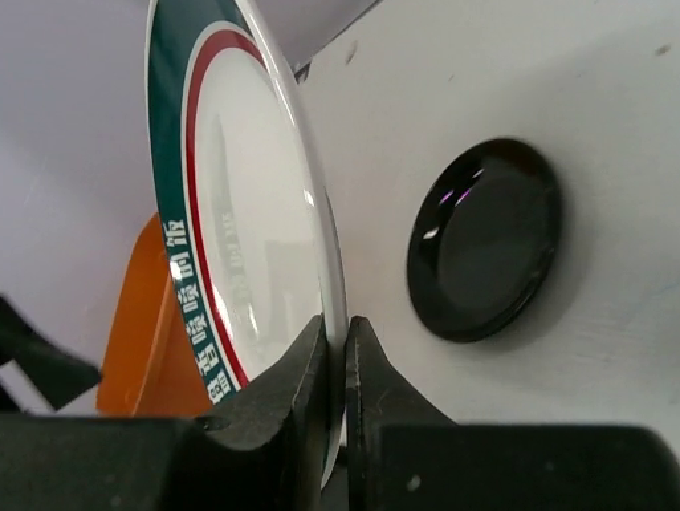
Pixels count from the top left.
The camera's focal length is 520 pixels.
**Question:** Camera-to-pixel [84, 177] range?
Options: 39.3 cm | 82.9 cm | 18.6 cm | 8.8 cm
**Answer:** 82.9 cm

**Question:** How far off is pixel [611, 319] from whoever took this picture?
Options: 27.5 cm | 15.0 cm
**Answer:** 27.5 cm

**Question:** Report the depth value at pixel [626, 301].
Options: 56.2 cm | 13.0 cm | 116.9 cm | 27.0 cm
**Answer:** 27.0 cm

